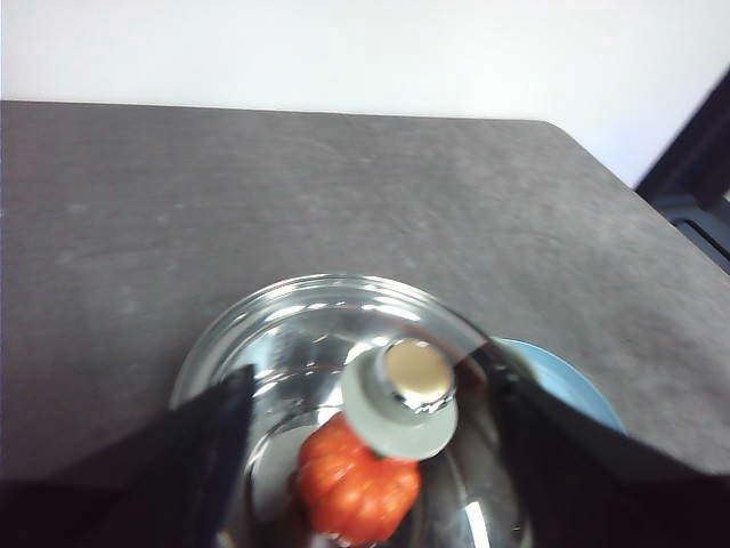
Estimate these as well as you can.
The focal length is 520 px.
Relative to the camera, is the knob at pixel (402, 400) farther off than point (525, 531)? no
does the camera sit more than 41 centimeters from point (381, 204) yes
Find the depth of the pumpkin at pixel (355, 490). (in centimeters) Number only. 31.0
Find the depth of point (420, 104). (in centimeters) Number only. 94.2
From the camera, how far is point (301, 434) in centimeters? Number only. 41.8
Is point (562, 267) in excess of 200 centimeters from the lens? no
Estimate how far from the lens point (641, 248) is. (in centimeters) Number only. 86.0
